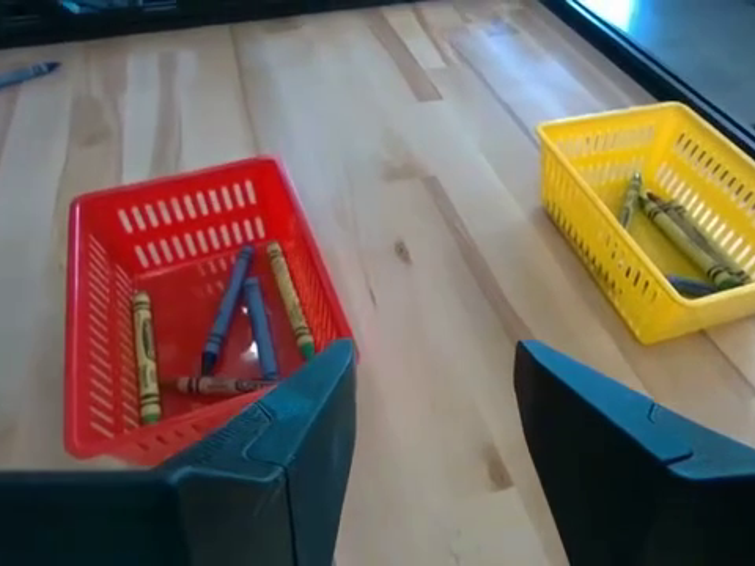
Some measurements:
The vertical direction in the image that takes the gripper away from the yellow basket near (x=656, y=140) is down.
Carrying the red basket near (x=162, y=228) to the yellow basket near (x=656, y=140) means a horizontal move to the right in the frame.
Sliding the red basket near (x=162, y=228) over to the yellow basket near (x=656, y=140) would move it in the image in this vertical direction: up.
